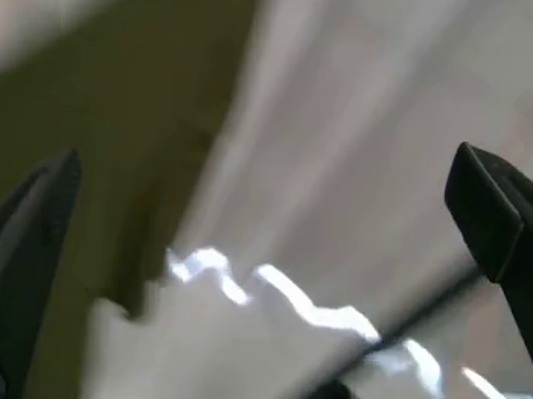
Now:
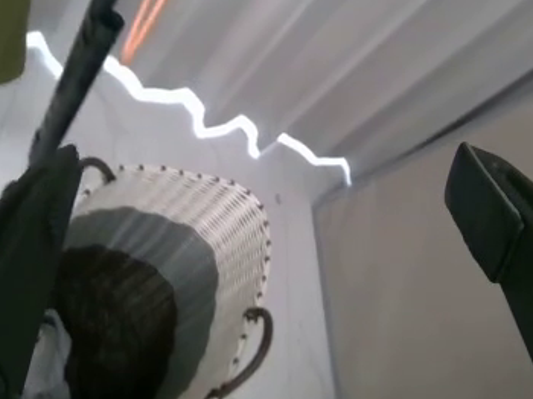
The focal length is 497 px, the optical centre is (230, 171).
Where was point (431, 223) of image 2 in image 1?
out of view
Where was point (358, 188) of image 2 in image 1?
out of view
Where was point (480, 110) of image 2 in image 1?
out of view
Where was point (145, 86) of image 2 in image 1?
[318, 312]
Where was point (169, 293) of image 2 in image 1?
out of view
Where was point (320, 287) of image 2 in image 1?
out of view
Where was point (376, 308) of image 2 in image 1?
out of view
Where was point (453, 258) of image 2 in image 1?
out of view
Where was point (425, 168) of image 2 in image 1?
out of view
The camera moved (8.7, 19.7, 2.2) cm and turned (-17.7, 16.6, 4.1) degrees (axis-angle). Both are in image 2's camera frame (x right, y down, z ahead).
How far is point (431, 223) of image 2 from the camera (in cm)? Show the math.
Match in image 1: out of view, so can't triangulate
Depth ≈ 122.5 cm
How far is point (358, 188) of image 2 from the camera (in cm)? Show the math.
Match in image 1: out of view, so can't triangulate
Depth ≈ 148.0 cm
